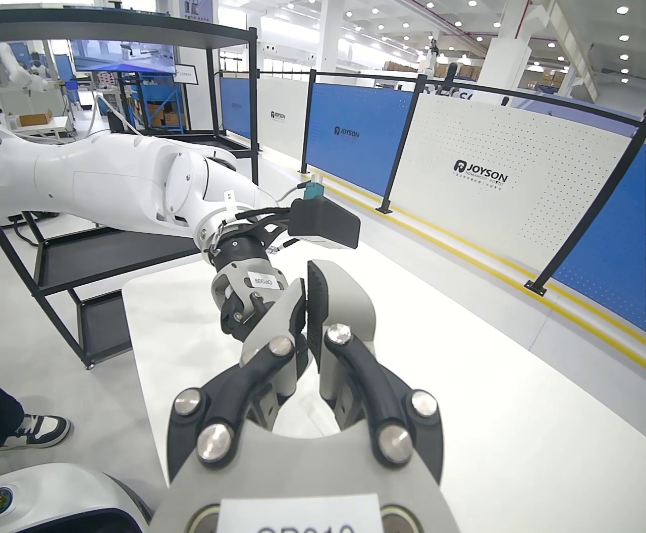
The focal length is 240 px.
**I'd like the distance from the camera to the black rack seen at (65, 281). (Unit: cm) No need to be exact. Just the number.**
66

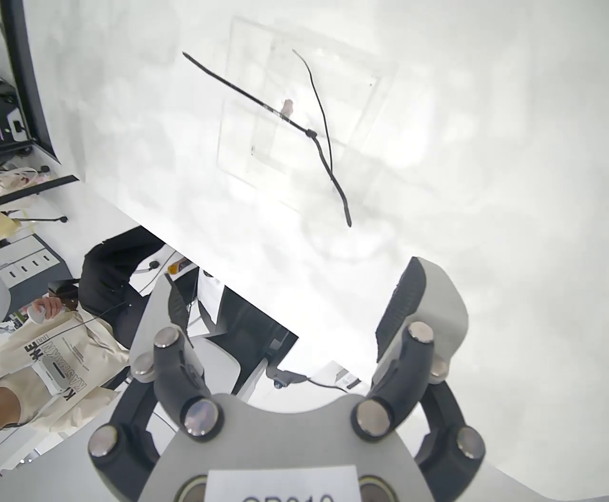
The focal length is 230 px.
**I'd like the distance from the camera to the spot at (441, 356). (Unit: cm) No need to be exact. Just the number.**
8

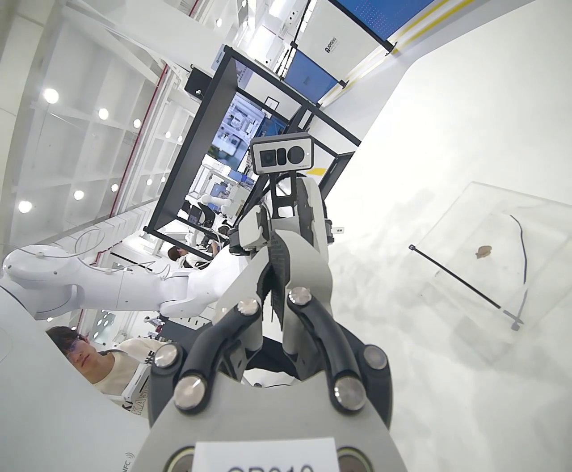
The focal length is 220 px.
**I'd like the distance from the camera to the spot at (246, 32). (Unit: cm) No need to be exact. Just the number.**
478

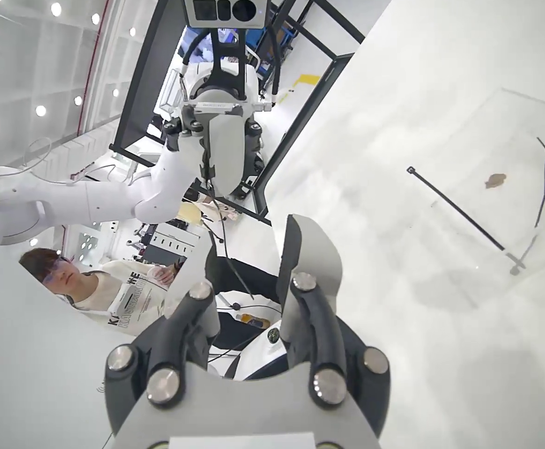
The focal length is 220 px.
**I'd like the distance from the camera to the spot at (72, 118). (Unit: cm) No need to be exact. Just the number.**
309

